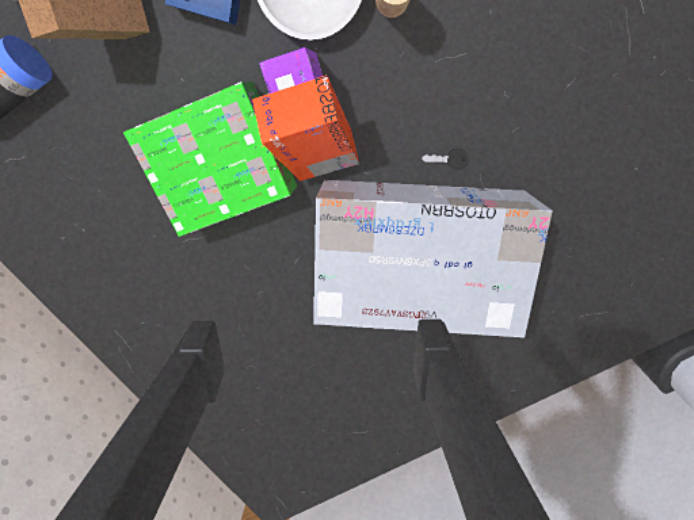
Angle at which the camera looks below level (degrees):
68°
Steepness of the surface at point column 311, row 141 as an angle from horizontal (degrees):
61°
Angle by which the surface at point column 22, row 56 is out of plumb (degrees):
0°
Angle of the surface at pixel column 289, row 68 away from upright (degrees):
90°
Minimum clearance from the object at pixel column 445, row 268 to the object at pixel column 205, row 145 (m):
0.030 m
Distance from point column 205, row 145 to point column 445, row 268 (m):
0.265 m
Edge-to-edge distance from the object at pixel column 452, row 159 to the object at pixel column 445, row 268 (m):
0.020 m
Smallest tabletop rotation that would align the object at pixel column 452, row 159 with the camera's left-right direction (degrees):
1°
